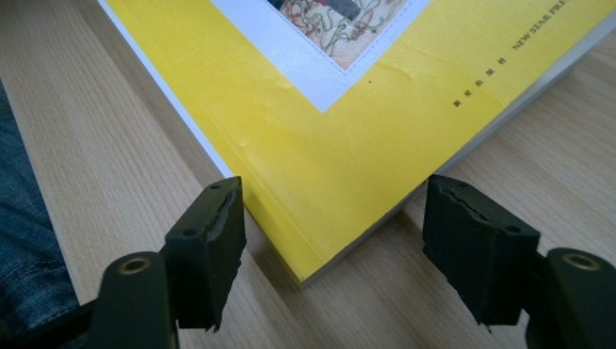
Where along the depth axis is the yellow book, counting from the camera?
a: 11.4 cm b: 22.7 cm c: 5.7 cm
a
